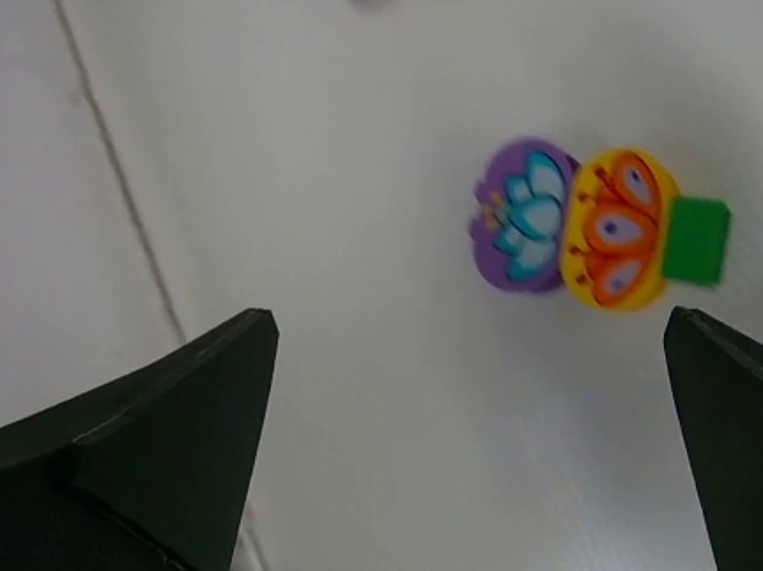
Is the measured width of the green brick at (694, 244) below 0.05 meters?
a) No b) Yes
b) Yes

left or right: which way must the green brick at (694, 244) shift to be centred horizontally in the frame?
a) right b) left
b) left

